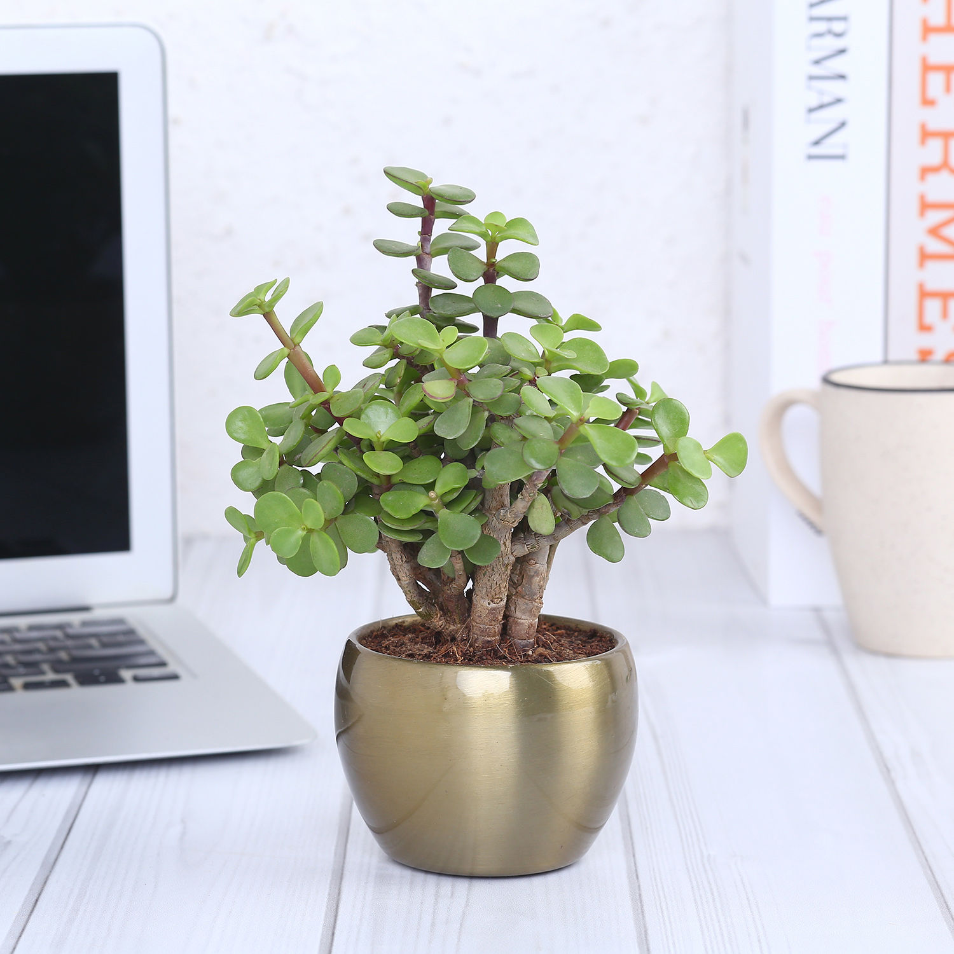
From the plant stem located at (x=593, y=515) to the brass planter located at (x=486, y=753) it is 0.083 meters.
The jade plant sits 0.571 meters from the camera.
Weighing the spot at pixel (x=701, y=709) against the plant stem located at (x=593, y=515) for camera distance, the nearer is the plant stem located at (x=593, y=515).
